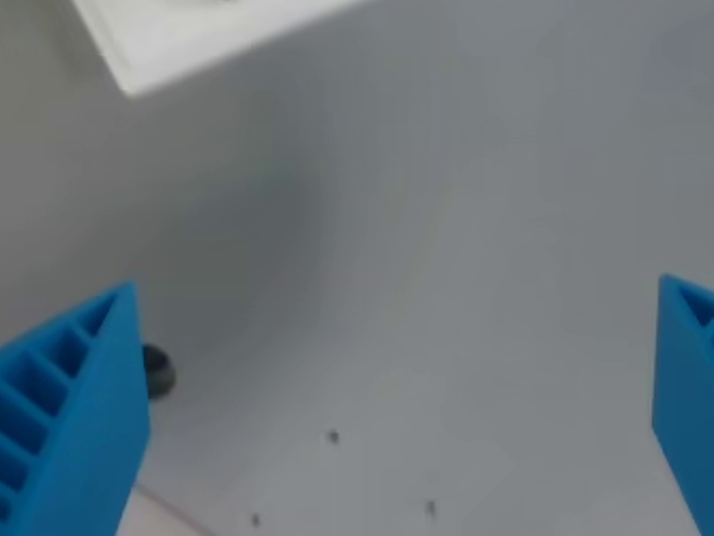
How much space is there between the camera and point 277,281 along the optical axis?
338 millimetres

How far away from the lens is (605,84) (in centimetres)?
31.6

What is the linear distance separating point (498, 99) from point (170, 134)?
0.081 m

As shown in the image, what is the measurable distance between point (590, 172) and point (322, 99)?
6.9 centimetres

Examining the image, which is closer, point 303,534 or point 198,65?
point 198,65

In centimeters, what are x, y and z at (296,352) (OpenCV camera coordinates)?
(-1.6, 2.3, 34.6)

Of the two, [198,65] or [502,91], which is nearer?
[198,65]

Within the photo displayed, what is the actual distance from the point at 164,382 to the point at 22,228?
0.055 metres

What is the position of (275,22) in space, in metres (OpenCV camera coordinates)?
(-0.016, -0.049, 0.264)

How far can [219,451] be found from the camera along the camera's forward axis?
359 millimetres

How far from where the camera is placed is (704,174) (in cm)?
32.4

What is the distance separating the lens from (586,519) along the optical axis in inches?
14.36

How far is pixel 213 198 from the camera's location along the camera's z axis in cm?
32.9

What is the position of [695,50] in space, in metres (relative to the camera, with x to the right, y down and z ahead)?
(0.081, -0.052, 0.312)

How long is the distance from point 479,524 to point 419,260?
8.3 cm

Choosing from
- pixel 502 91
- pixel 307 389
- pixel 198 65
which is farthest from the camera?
pixel 307 389

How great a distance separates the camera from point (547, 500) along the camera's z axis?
0.363 m

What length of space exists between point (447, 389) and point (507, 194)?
2.27 inches

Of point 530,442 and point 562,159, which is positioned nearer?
point 562,159

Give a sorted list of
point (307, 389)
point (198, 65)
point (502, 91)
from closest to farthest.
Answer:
point (198, 65)
point (502, 91)
point (307, 389)

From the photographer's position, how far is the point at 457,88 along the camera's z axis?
1.040 ft

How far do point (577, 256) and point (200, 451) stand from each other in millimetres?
116

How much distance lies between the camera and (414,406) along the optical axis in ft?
1.154
